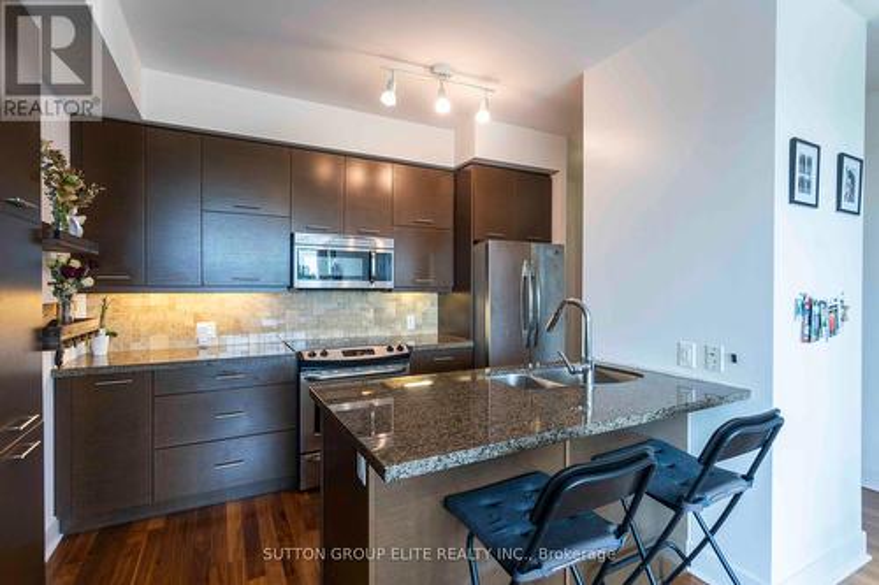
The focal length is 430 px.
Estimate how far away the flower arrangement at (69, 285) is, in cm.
226.8
